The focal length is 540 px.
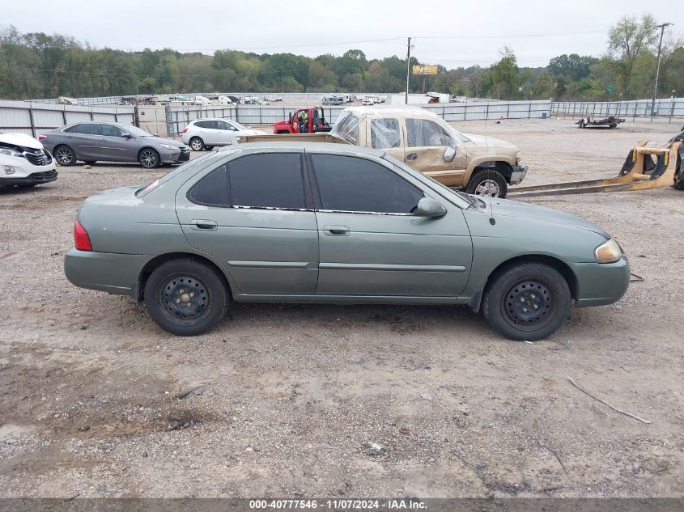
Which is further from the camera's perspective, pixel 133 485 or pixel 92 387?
pixel 92 387

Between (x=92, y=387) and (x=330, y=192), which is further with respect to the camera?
(x=330, y=192)

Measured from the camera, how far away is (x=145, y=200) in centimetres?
455

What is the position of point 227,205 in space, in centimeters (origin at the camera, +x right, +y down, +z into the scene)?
(-97, -42, 454)

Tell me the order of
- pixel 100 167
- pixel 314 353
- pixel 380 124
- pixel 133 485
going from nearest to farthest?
pixel 133 485 → pixel 314 353 → pixel 380 124 → pixel 100 167

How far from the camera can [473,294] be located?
15.3ft

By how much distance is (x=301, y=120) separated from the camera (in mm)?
19641

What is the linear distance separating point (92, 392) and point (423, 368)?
2428 mm

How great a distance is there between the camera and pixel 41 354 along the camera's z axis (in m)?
4.34

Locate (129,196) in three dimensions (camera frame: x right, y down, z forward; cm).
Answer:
(-185, -52, 470)

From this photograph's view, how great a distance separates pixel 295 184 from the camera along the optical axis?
181 inches

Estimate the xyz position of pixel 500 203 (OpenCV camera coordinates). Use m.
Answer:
(1.52, -0.50, 5.15)

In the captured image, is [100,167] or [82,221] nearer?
[82,221]

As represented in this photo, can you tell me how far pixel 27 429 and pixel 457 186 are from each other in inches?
324

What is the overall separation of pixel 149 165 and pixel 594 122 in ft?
107

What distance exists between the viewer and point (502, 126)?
139 feet

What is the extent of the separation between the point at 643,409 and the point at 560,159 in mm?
17842

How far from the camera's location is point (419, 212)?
14.6 ft

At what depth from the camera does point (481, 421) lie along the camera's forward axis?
11.5ft

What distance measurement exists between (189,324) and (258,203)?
47.4 inches

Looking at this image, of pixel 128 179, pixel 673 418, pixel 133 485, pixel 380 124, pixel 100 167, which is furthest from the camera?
pixel 100 167

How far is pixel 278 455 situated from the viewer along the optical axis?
10.3 ft

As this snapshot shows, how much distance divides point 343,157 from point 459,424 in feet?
7.94
